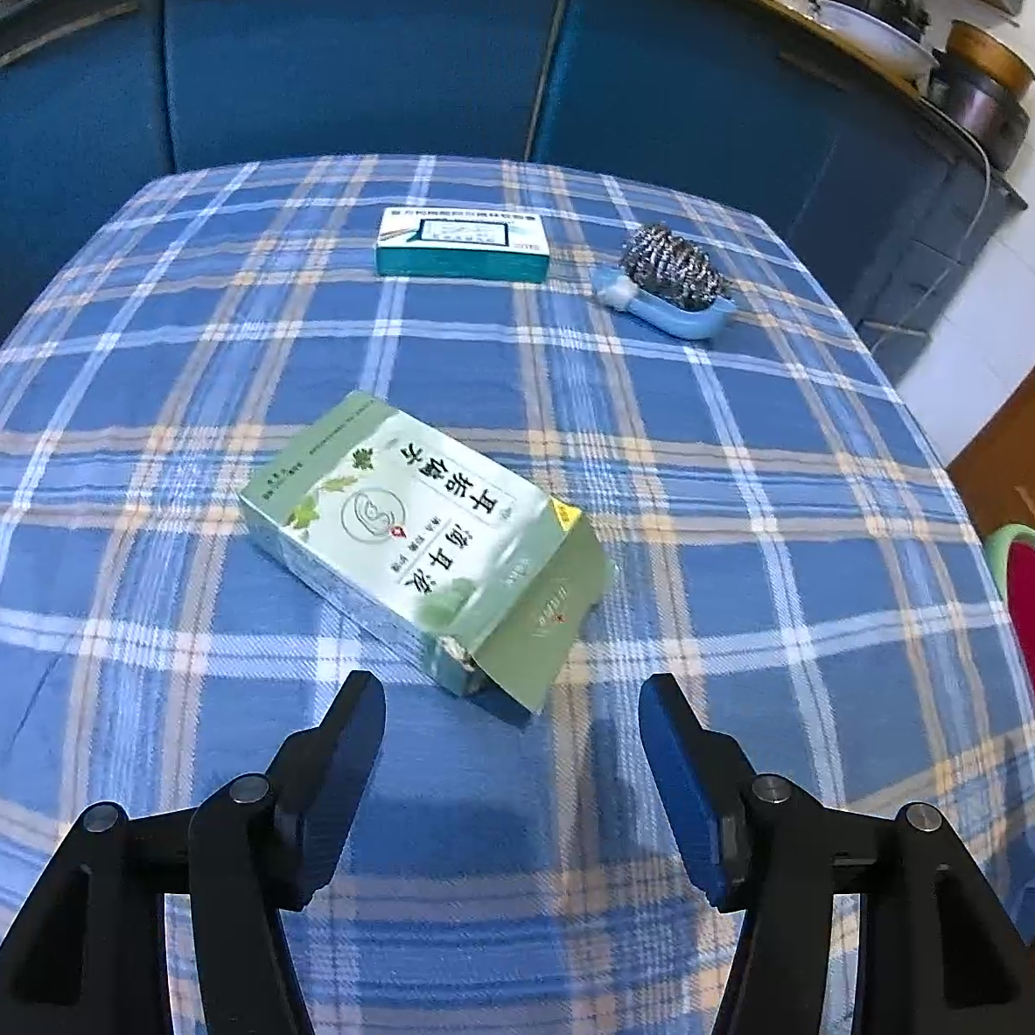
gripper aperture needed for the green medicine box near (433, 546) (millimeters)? 61 mm.
